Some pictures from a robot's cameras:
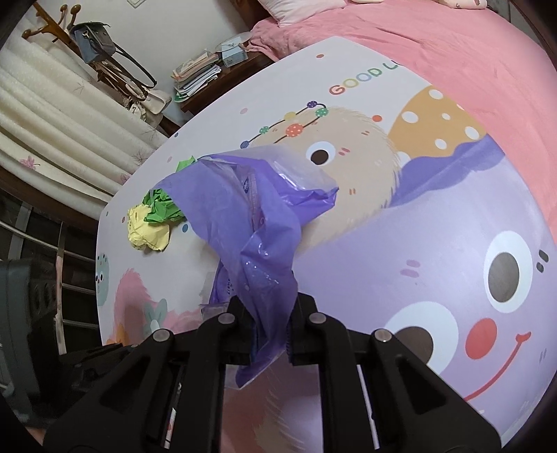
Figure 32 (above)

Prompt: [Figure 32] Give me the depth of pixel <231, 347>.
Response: 7 centimetres.

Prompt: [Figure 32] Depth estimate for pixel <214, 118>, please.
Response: 31 centimetres.

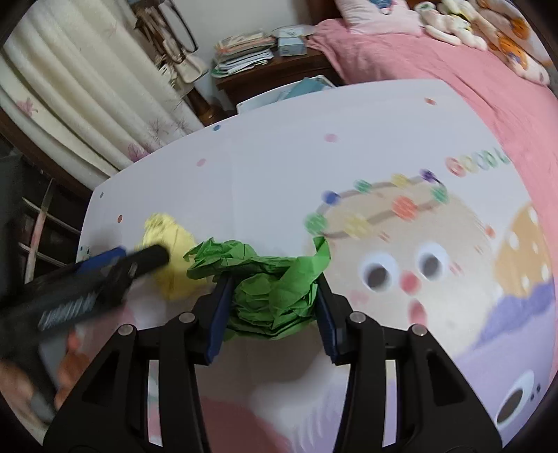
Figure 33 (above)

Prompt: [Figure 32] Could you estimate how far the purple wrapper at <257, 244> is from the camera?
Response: 9 centimetres.

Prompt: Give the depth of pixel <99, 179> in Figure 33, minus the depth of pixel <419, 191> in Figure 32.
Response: 28 centimetres.

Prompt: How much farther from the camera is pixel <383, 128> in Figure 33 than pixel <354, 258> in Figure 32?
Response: 4 centimetres.

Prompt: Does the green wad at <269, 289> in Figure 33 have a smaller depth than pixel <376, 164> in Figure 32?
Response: Yes.

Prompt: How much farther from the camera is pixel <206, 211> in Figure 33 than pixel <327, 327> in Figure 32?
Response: 14 centimetres.

